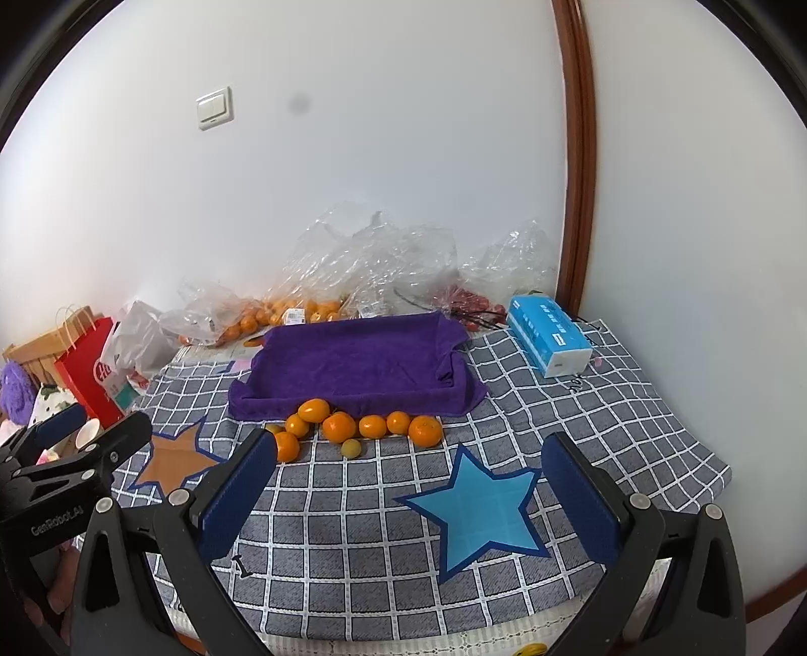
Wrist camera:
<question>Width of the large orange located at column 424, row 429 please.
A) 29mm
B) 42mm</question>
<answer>B</answer>
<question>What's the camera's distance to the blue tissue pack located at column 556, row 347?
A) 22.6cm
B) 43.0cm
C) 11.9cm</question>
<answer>B</answer>
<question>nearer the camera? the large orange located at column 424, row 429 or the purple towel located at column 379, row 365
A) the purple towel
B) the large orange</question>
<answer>B</answer>
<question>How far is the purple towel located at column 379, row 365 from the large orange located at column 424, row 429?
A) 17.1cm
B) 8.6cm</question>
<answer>A</answer>
